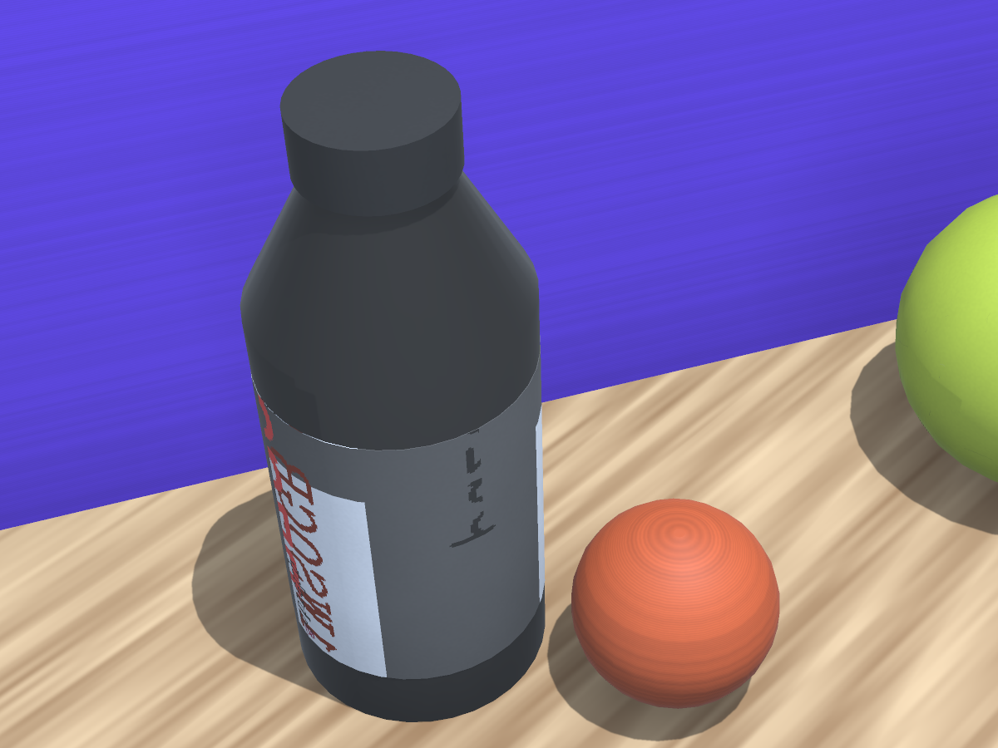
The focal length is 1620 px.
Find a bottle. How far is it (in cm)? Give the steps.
Position in the image: (399, 397)
Endpoints: (253, 390), (541, 382)
Apparent span = sqrt((541 - 253)**2 + (390 - 382)**2) = 288 px
True span ~ 5.3 cm
Depth = focal length * true span / apparent span = 1620 * 5.3 / 288 = 29.8 cm
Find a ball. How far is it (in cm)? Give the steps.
Position in the image: (675, 603)
Endpoints: (675, 499), (675, 708)
Apparent span = 708 - 499 = 209 px
True span ~ 4.2 cm
Depth = focal length * true span / apparent span = 1620 * 4.2 / 209 = 32.6 cm
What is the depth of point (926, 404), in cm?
36.5
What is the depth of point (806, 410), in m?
0.41
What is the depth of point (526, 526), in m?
0.32
